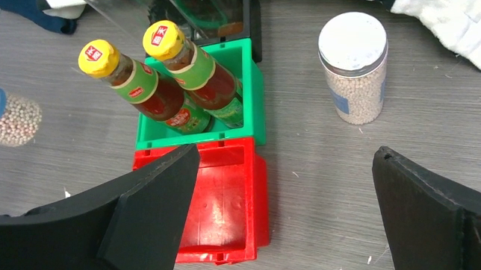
Please estimate how far the jar at (7,112) lies ahead of the gripper tips along its pointing axis.
A: 48.7 centimeters
B: 13.8 centimeters
C: 25.9 centimeters
D: 7.3 centimeters
-> B
Can you see if the jar at (7,112) is left of the fingertips?
A: Yes
B: No
-> A
What's the horizontal offset of the yellow-capped sauce bottle at (146,87) from the tool tip in this view?
A: 13.5 centimeters right
B: 13.5 centimeters left
-> B
